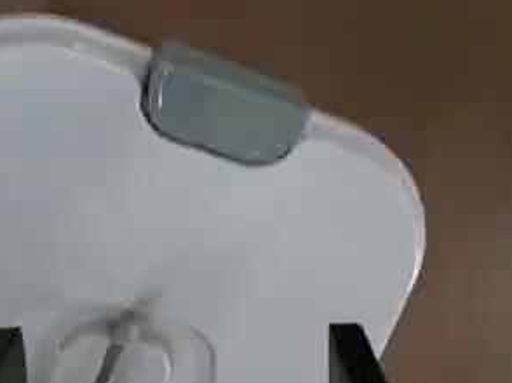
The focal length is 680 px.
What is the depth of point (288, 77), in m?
0.417
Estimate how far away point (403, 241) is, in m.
0.304
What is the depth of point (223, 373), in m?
0.307
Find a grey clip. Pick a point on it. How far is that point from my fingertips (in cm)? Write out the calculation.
Where the fingertips would meet: pixel (183, 341), depth ~ 15.6 cm
Grey clip: pixel (227, 105), depth ~ 25.9 cm
Forward = object depth - fingertip depth = 25.9 - 15.6 = 10.3 cm
Right of the fingertips ~ 1.1 cm
Down from the fingertips ~ -5.5 cm
Total distance = sqrt(forward**2 + right**2 + down**2) = sqrt(10.3**2 + 1.1**2 + (-5.5)**2) = 11.7 cm
